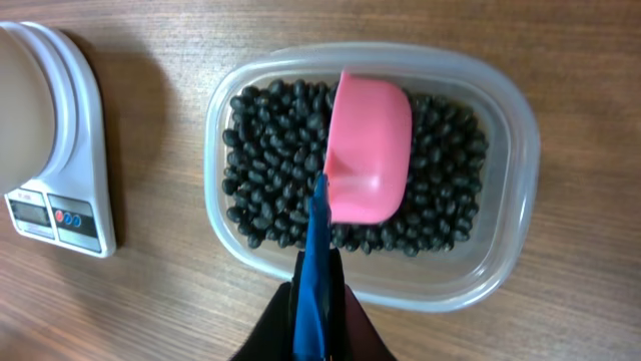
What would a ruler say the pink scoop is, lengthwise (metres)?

0.067

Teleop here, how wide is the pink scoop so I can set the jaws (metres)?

0.037

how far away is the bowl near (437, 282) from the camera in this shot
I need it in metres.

0.157

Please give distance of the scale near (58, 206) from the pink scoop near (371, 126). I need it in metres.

0.341

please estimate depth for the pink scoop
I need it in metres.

0.143

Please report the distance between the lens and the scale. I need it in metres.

0.324

